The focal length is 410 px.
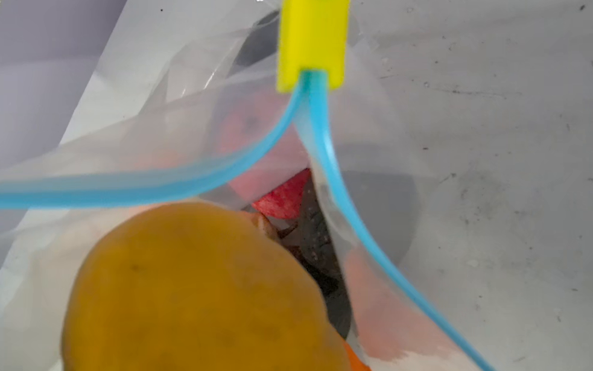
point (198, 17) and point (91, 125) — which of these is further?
point (91, 125)

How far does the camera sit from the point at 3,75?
41.5 cm

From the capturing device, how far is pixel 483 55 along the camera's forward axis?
0.242 metres

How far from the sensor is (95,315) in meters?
0.067

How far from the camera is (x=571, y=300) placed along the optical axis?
7.68 inches

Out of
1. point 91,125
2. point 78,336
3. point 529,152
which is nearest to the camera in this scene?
point 78,336

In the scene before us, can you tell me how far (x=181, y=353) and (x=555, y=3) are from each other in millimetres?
243

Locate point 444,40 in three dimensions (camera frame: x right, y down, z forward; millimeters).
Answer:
(78, -75, 255)

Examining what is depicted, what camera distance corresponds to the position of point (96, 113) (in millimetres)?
419

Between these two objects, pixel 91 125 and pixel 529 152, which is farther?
pixel 91 125

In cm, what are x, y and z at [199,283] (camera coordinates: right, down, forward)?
(-1.8, 1.7, 7.3)

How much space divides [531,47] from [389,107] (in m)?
0.067

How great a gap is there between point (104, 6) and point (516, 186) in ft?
1.515

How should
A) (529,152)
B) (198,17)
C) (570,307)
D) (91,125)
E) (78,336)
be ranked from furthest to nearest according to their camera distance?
1. (91,125)
2. (198,17)
3. (529,152)
4. (570,307)
5. (78,336)

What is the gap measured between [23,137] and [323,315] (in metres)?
0.514

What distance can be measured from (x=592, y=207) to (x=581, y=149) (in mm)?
25

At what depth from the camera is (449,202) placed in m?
0.228

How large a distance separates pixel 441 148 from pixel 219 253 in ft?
0.608

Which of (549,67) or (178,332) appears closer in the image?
(178,332)

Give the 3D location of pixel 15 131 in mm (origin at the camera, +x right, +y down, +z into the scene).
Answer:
(-345, -64, 445)

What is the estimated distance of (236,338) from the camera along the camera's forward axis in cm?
7.1

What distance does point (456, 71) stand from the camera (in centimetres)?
24.6

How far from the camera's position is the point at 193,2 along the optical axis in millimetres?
382
